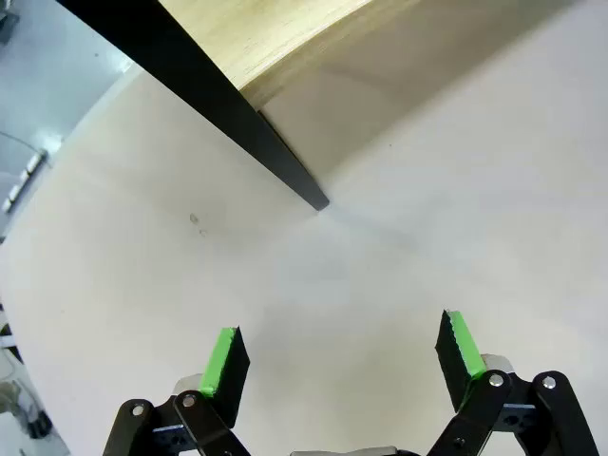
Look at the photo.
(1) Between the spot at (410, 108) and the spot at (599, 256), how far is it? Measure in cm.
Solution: 18.8 cm
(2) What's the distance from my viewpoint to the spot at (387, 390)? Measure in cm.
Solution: 22.0 cm
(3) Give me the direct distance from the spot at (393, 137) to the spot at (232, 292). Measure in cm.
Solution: 15.7 cm
